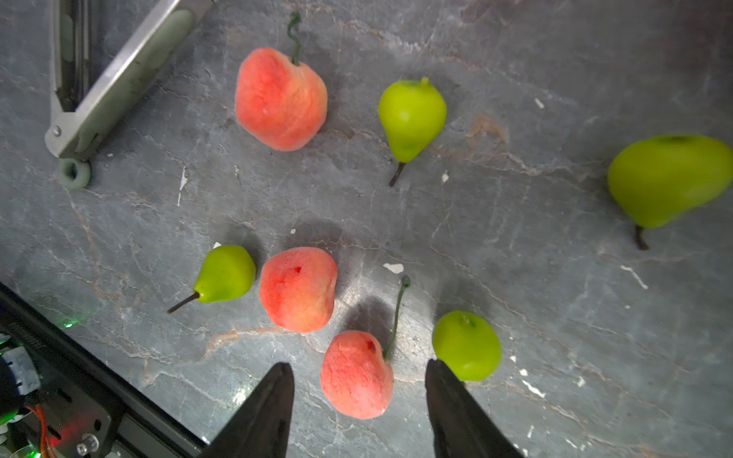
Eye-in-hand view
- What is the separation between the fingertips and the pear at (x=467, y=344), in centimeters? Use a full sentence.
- Measured at the fingertips, my distance to the pear at (x=467, y=344) is 5.8cm.
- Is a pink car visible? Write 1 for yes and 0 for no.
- 0
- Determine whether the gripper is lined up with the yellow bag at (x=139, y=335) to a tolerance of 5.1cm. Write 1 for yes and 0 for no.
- I'd need a view that shows the yellow bag, and this one doesn't.
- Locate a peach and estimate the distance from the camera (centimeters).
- (x=356, y=374), 12.4cm
